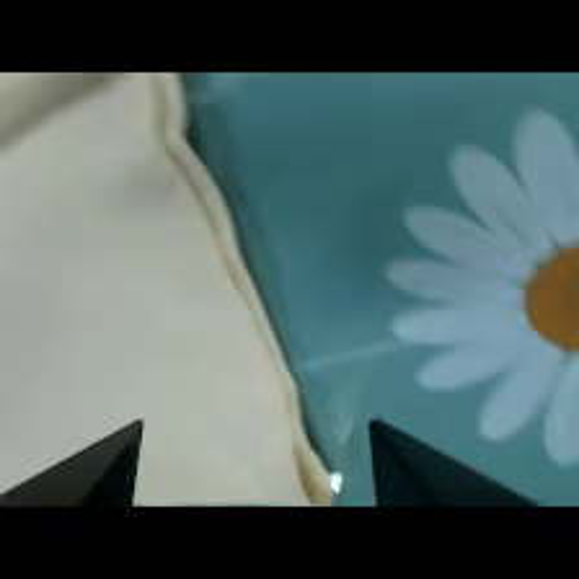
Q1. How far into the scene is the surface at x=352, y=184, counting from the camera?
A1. Approximately 20 centimeters.

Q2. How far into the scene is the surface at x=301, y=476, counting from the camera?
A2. Approximately 27 centimeters.

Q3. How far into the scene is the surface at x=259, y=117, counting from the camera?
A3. Approximately 21 centimeters.

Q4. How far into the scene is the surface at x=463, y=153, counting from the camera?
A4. Approximately 18 centimeters.

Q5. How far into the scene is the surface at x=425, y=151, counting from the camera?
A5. Approximately 18 centimeters.

